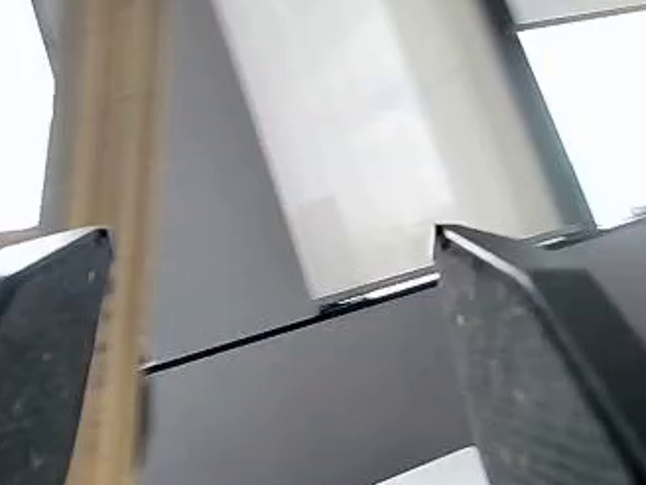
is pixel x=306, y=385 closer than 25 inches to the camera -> No.
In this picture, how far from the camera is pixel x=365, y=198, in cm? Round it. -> 181 centimeters.
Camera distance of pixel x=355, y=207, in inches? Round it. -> 71 inches.
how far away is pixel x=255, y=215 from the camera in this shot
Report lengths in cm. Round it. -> 157 centimeters.
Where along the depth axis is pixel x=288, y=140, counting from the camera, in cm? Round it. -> 175 centimeters.
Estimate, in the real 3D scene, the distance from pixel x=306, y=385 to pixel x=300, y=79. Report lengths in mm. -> 901 millimeters.
